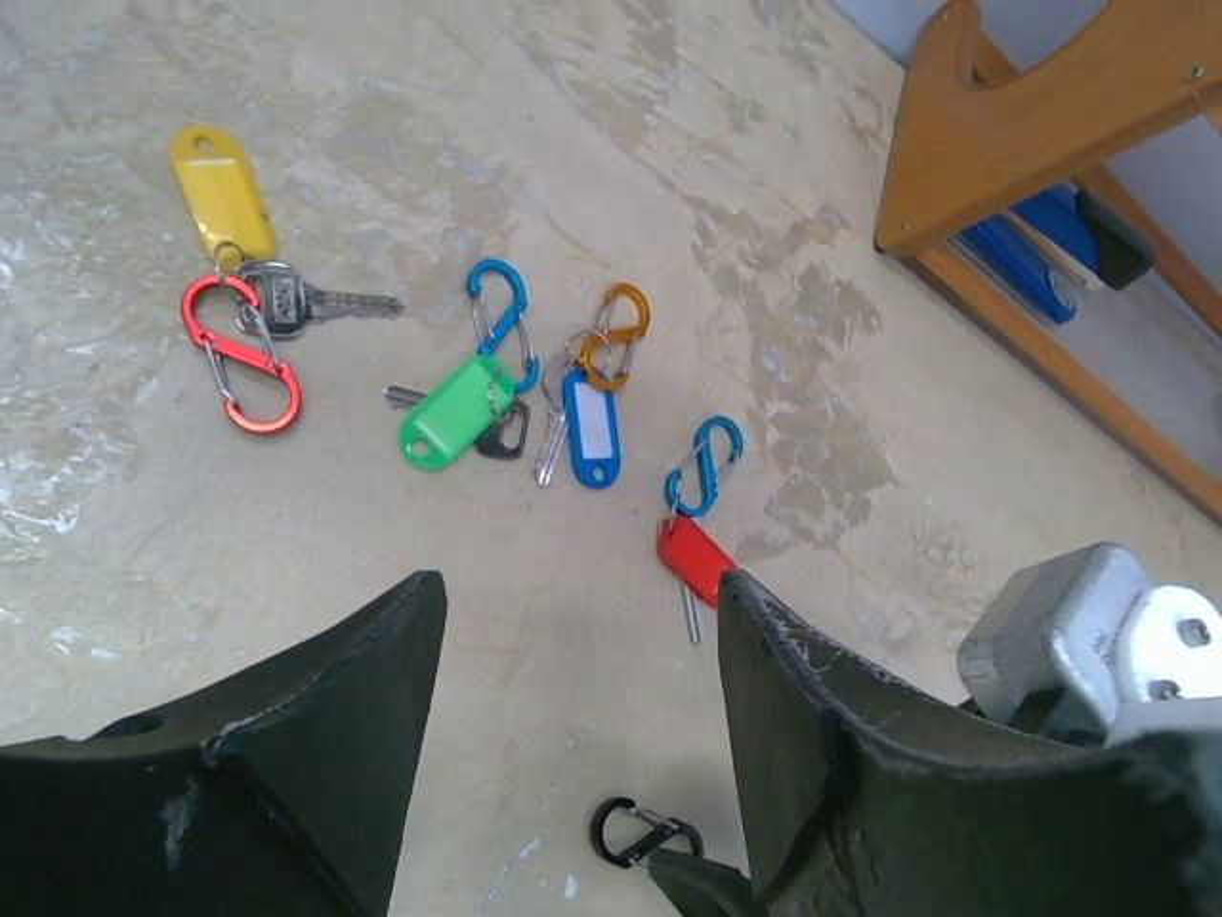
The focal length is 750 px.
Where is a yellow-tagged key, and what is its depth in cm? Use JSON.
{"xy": [222, 195], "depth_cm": 23.4}
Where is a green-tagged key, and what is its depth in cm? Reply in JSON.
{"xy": [461, 409], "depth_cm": 25.9}
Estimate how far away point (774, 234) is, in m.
0.37
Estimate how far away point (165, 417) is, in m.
0.22
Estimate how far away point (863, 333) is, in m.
0.39
